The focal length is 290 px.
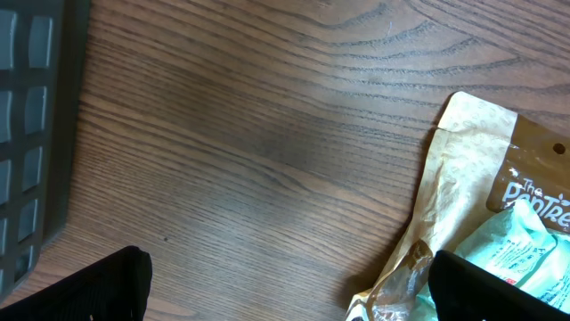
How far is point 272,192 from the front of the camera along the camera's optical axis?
0.728ft

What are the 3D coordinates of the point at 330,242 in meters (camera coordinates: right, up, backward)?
(0.036, -0.065, -0.232)

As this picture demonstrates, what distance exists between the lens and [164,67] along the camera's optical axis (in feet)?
0.648

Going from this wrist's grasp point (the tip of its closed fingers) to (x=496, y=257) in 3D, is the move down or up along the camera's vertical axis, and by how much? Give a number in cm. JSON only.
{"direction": "down", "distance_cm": 2.1}

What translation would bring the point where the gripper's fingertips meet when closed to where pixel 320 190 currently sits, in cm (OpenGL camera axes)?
(2.7, 1.2, -12.4)

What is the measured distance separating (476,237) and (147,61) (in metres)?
0.243

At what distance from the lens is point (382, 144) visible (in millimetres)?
206

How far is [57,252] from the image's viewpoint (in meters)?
0.250

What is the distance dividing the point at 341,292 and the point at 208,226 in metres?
0.125

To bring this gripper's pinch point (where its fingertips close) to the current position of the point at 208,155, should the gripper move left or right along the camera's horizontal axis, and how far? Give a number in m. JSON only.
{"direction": "left", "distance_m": 0.057}

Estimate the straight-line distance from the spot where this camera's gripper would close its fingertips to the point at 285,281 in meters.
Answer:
0.166

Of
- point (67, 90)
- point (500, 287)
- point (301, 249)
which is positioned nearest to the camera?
point (500, 287)

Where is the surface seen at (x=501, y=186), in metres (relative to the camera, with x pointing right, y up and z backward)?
(0.138, -0.016, -0.183)

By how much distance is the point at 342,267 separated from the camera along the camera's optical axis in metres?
0.239

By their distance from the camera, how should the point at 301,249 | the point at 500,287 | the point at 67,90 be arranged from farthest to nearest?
the point at 301,249 > the point at 67,90 > the point at 500,287

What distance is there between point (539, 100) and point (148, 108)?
0.880ft

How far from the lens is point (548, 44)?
180 mm

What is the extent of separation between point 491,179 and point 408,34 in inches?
4.27

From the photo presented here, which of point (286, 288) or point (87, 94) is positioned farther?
point (286, 288)

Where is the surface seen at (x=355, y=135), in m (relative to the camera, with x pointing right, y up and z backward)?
(0.049, 0.019, -0.205)

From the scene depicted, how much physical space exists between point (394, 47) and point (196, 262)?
22.5 centimetres

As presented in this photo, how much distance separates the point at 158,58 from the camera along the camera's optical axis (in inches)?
7.71

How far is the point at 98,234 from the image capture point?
0.242 metres

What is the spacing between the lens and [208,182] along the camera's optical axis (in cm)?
22.2

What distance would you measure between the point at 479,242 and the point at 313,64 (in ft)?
0.496
